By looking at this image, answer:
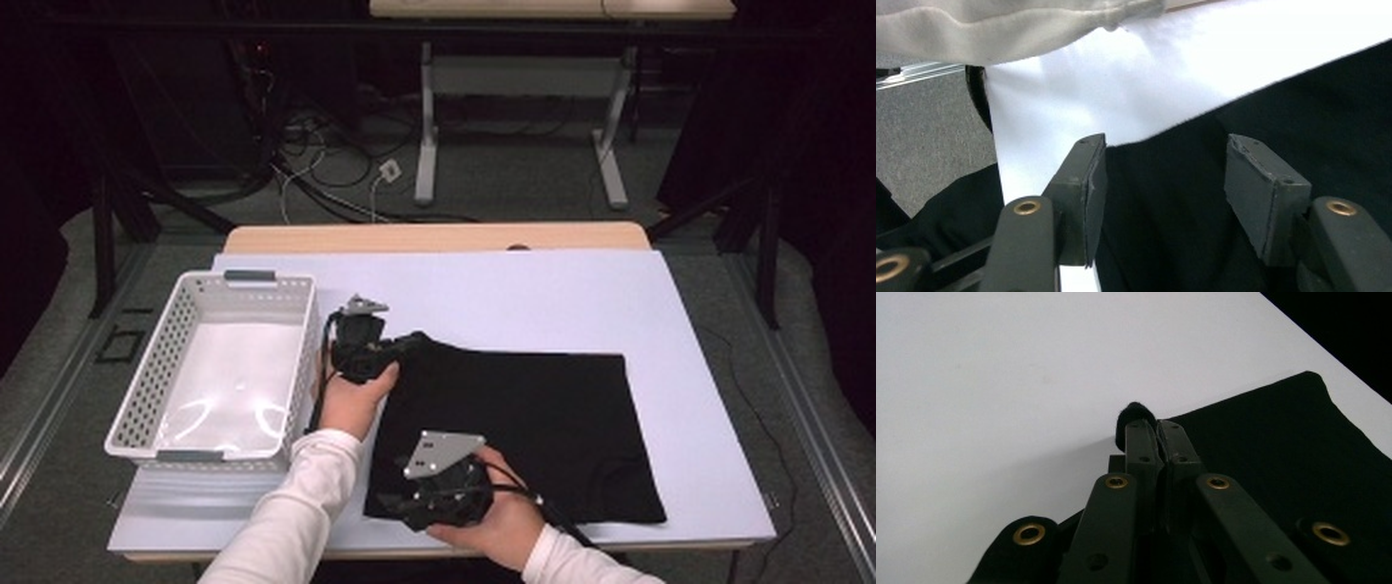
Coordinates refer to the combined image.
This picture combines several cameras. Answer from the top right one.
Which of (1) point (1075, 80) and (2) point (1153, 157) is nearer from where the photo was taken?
(2) point (1153, 157)

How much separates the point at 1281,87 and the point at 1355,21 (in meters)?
0.10

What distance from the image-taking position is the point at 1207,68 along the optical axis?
182 millimetres

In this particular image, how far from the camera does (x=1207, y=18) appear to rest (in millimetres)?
211

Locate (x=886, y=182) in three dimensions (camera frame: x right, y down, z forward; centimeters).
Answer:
(-73.6, 11.0, 89.0)

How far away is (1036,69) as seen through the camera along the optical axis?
7.28 inches

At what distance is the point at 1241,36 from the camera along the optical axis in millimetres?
198

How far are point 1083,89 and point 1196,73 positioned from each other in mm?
69

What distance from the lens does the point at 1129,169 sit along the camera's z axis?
14.2 centimetres

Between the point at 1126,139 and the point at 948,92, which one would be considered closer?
the point at 1126,139

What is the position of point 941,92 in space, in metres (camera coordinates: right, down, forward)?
(-0.703, -0.196, 1.084)

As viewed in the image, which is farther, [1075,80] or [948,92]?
[948,92]

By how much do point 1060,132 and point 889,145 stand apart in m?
1.10

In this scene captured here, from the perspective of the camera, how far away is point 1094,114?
0.538ft

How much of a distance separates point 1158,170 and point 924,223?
7.93 inches

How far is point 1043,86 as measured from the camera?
0.18 m

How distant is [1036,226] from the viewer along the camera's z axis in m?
0.06
